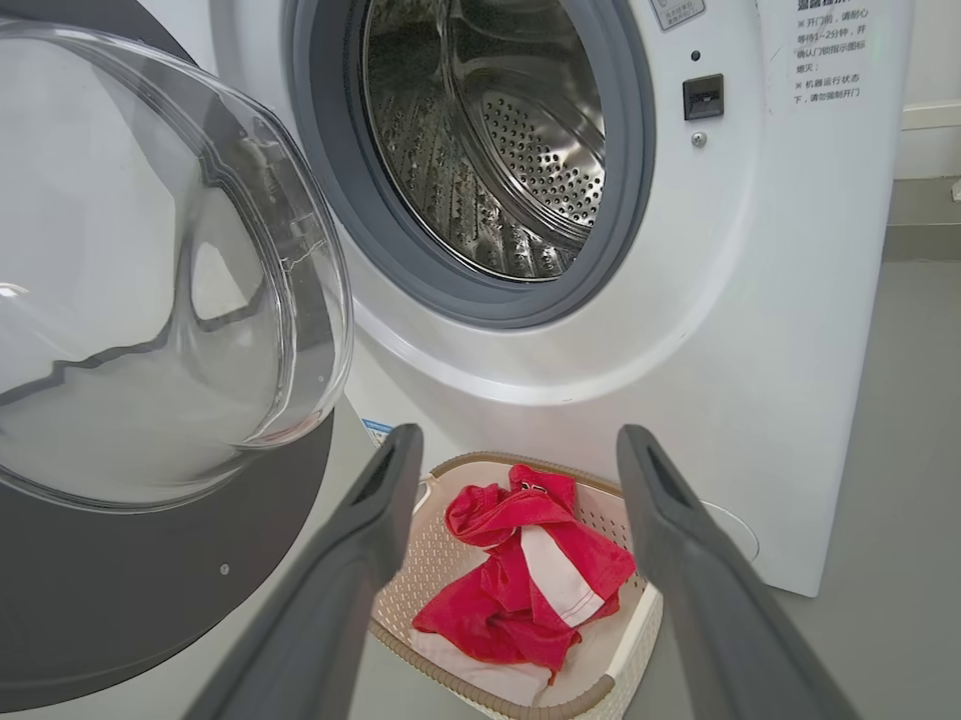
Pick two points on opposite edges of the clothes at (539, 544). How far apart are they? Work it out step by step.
True size: about 18.4 cm
Edges: (501, 665), (561, 474)
Size in pixels = sqrt((561 - 501)^2 + (665 - 474)^2) = 200 px
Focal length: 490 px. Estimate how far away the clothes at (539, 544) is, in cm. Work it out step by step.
Depth = focal length * true size / size in pixels = 490 * 18.4 / 200 = 45.1 cm
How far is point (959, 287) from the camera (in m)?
0.778
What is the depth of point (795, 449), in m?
0.367
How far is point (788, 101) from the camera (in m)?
0.246
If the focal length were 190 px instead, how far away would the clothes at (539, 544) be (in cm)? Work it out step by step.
Depth = focal length * true size / size in pixels = 190 * 18.4 / 200 = 17.5 cm
